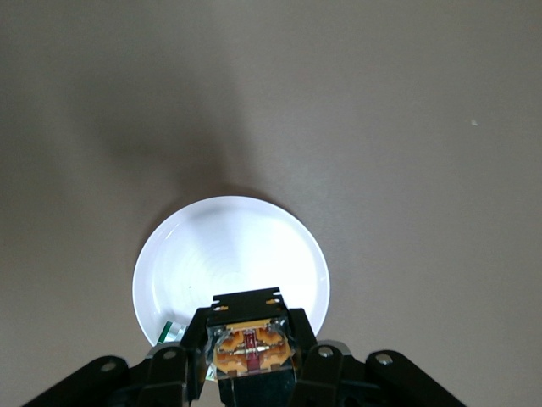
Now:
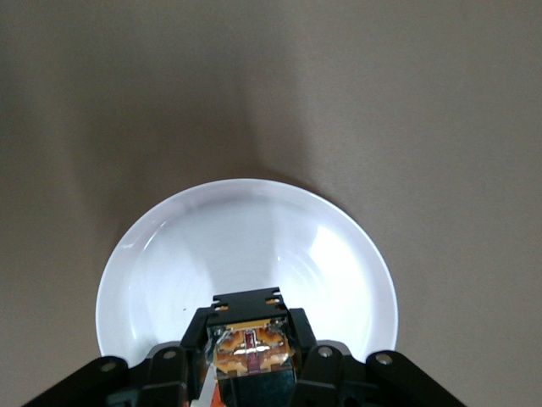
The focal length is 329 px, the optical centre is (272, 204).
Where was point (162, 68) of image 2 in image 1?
[162, 130]
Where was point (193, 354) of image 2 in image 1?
on the gripper
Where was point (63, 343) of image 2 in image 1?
[108, 320]
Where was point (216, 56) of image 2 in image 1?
[196, 120]
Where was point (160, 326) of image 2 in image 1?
[174, 300]
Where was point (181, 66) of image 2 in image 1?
[174, 128]
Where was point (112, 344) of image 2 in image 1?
[143, 314]
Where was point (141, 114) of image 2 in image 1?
[150, 160]
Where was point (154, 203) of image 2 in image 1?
[164, 218]
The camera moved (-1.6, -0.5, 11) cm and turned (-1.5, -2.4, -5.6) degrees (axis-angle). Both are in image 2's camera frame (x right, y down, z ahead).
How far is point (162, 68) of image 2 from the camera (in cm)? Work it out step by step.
In image 1: (162, 130)
Lens distortion: small
Without the rotation = (162, 130) rotated by (1.5, 2.4, 5.6) degrees = (184, 112)
Parallax in y = 112 − 68 = 44 px
Pixels from centre = 112 − 204 = -92 px
Depth = (focal length × move down − pixels from centre × move ahead) ÷ parallax = (329 × (-0.5) − (-92) × 11) ÷ 44 = (-164.5 − (-1012)) ÷ 44 = 847.5 ÷ 44 = 19.3 cm
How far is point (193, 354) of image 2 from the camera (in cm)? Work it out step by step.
In image 1: it moves with the camera, so can't triangulate
Depth ≈ 12.1 cm
